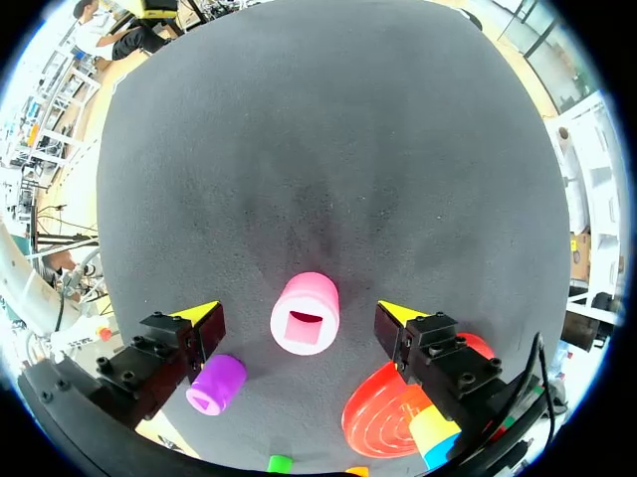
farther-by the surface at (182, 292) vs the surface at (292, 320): 5.5 centimeters
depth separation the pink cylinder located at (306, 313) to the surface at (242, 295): 4.9 centimeters
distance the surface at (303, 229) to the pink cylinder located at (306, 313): 6.3 centimeters
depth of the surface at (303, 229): 14.7 centimeters
